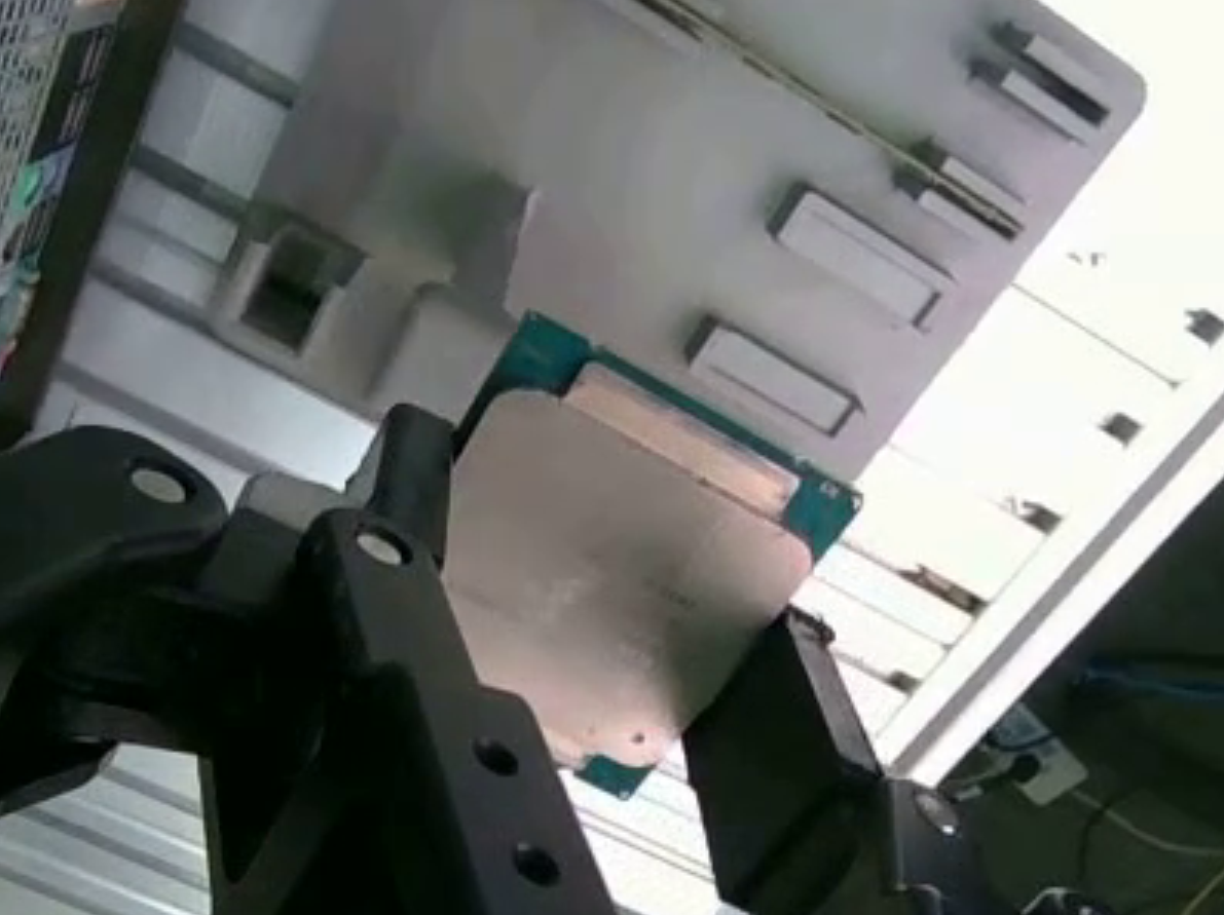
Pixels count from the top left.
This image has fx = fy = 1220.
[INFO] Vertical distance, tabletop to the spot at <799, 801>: 0.289 m
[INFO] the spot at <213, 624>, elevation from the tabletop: 0.305 m
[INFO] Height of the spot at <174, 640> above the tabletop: 0.306 m
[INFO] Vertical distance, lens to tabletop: 0.390 m
